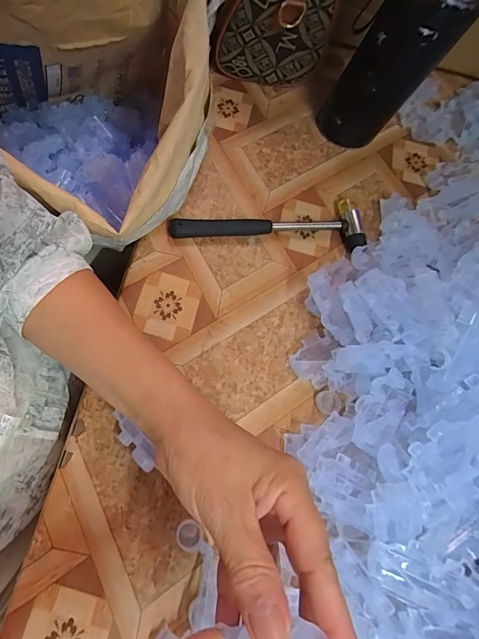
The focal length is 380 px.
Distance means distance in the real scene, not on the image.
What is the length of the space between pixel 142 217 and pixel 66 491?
0.235 m

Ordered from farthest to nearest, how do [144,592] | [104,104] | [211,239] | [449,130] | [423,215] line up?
[104,104]
[449,130]
[423,215]
[211,239]
[144,592]

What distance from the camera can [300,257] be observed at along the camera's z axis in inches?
16.58

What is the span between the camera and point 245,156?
43.8cm

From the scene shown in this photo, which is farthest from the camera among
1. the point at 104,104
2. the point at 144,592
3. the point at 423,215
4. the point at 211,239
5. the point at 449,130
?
the point at 104,104

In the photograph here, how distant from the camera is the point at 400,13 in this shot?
33.7 centimetres

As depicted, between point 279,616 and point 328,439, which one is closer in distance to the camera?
point 279,616

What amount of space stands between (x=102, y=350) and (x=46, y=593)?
0.185 m

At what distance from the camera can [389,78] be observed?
0.389m

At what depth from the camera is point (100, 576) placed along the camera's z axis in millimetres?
295

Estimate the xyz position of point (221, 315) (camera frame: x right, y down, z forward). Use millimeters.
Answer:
(-23, -8, 377)

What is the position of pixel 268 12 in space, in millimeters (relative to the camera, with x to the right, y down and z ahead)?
(29, -337, 386)

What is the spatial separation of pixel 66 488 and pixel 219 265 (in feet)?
0.793

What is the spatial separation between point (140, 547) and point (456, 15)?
50.0cm

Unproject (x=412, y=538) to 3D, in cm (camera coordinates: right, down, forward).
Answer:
(11.9, 15.6, 33.6)

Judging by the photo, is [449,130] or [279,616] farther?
[449,130]

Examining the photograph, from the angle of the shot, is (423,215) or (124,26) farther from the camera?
(124,26)

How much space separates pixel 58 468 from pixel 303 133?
0.451 metres

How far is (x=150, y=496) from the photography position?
1.050ft

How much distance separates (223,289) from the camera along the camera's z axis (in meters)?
0.384

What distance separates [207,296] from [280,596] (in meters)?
0.241

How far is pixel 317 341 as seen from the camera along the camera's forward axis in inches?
15.29

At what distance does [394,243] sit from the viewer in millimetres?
406
